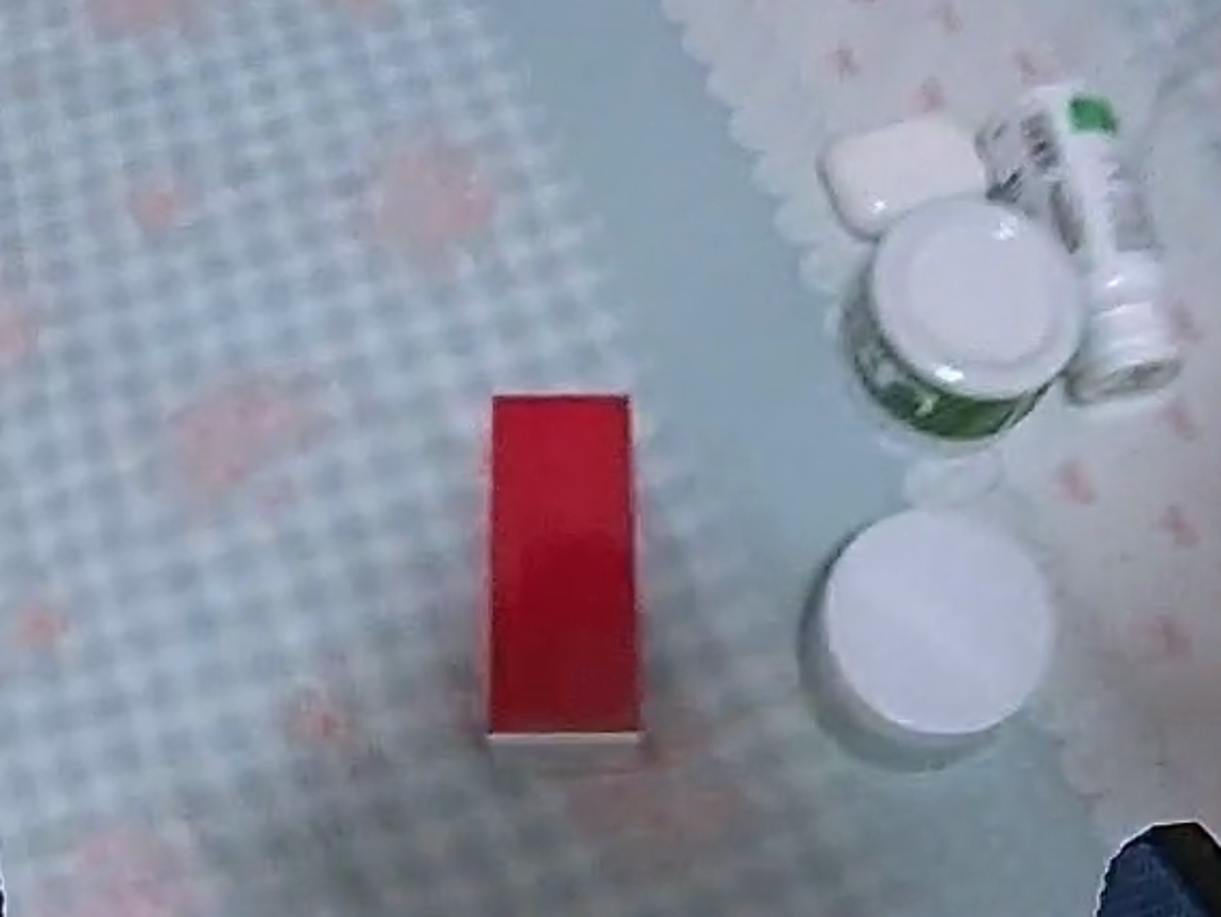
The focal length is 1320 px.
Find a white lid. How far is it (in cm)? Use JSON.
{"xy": [930, 607], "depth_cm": 37.7}
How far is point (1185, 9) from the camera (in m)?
0.52
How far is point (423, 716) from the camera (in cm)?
41.0
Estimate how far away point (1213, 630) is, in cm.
41.3
